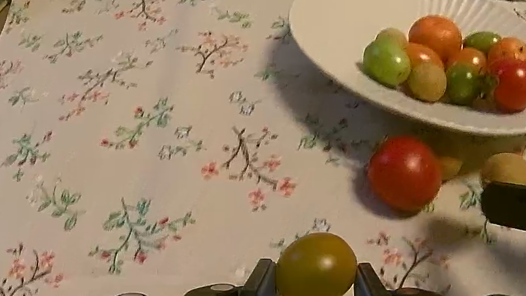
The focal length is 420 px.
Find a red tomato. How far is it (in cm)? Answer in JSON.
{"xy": [404, 173], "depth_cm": 20.7}
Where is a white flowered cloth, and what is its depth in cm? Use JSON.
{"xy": [103, 128], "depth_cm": 24.4}
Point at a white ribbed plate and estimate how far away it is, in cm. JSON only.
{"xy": [327, 16], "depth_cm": 29.6}
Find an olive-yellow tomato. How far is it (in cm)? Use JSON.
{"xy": [317, 269], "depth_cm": 14.2}
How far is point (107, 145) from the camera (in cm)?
23.6
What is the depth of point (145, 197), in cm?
21.5
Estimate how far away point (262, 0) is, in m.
0.359
